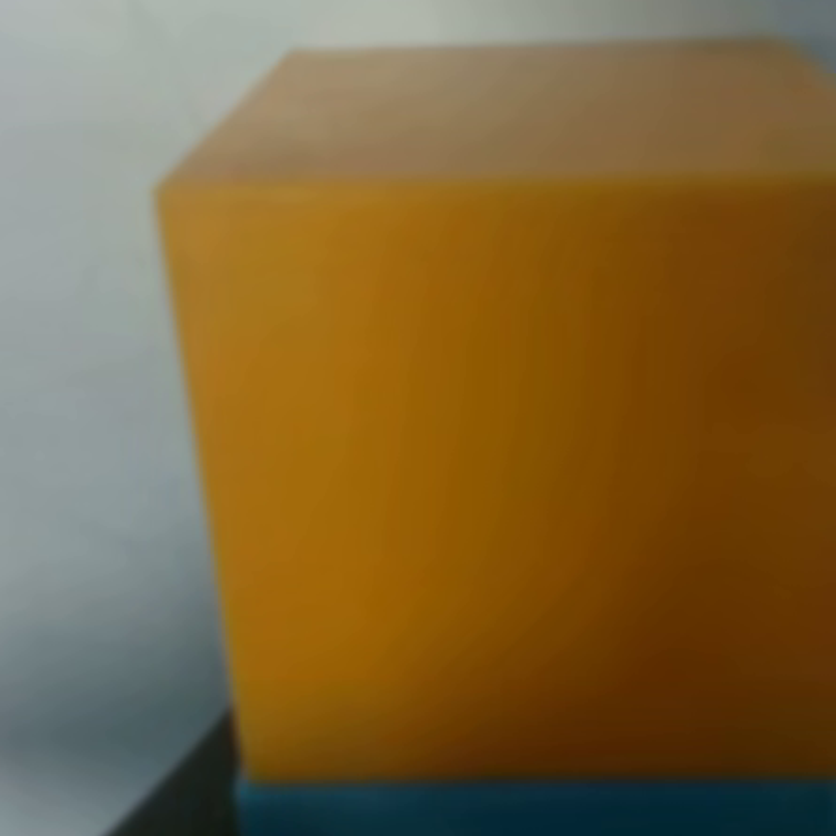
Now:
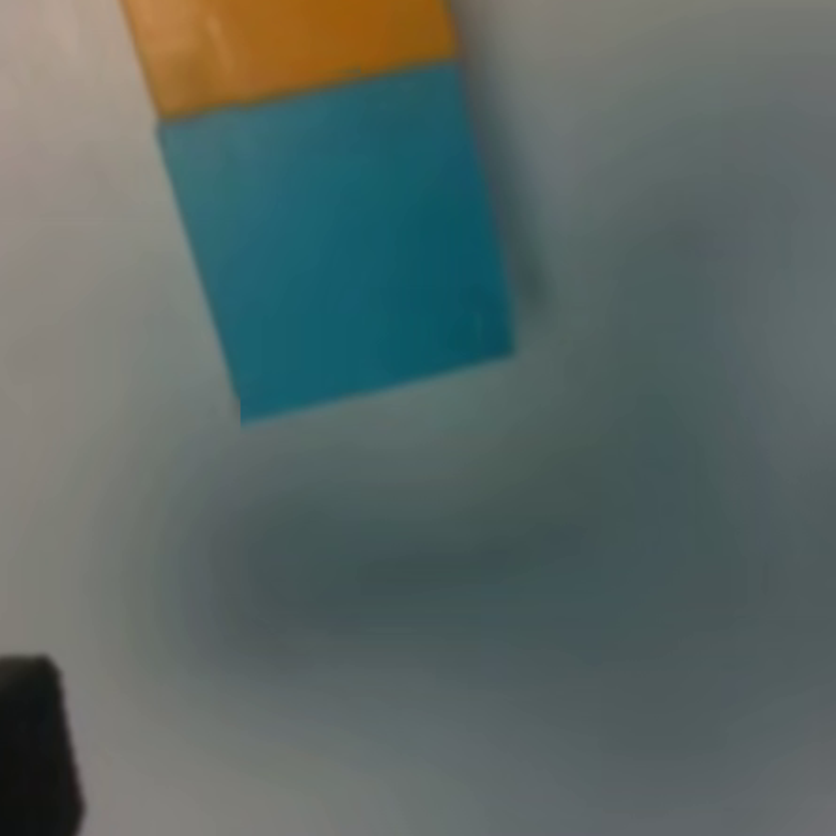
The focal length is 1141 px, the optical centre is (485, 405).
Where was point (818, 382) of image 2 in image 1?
out of view
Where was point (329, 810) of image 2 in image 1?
out of view
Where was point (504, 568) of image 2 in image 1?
out of view
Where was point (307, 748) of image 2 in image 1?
out of view
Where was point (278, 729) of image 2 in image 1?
out of view
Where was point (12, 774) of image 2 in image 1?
on the gripper
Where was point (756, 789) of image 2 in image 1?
out of view
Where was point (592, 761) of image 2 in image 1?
out of view
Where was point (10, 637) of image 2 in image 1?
out of view
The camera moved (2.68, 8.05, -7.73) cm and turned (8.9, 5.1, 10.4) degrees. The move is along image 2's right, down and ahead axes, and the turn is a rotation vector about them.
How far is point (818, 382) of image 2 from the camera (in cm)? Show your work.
In image 1: out of view, so can't triangulate
Depth ~ 21.4 cm
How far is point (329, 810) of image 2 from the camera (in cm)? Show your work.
In image 1: out of view, so can't triangulate
Depth ~ 21.7 cm
